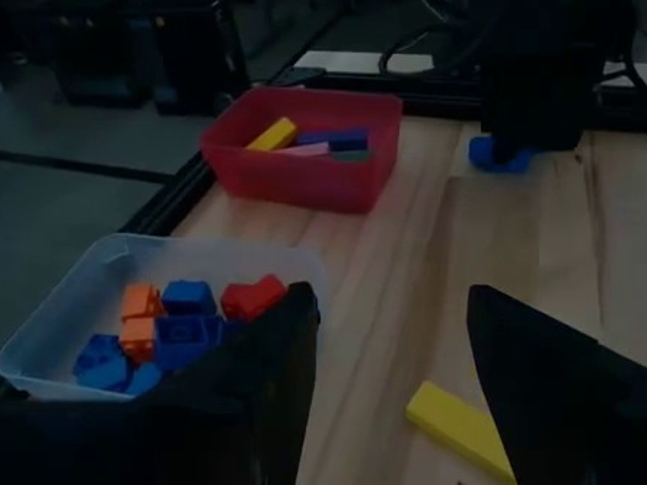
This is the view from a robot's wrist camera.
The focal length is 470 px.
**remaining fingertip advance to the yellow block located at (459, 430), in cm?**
Something like 12.6 cm.

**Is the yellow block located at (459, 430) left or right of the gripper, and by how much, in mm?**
51 mm right, roughly.

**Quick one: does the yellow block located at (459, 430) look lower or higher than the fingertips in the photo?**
The yellow block located at (459, 430) is lower in the photo.

